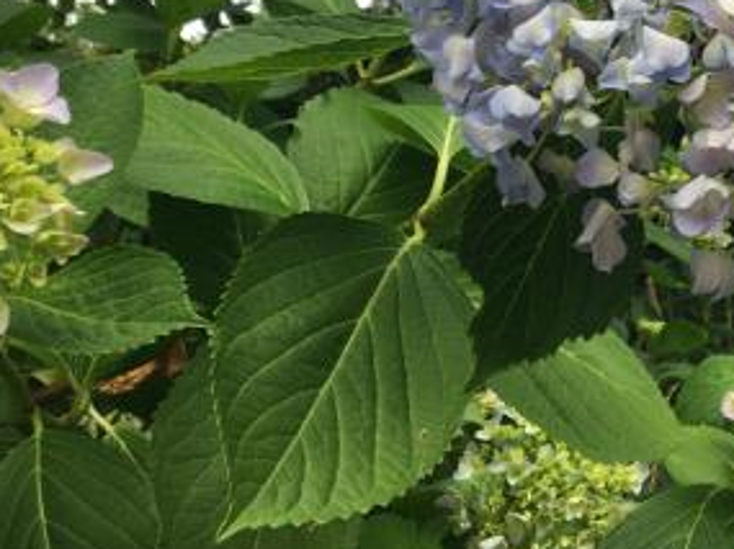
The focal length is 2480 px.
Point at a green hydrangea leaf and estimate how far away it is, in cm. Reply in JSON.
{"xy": [338, 369], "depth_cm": 79.5}
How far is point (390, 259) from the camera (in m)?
0.828
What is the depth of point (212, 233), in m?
0.936
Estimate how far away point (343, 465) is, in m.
0.773
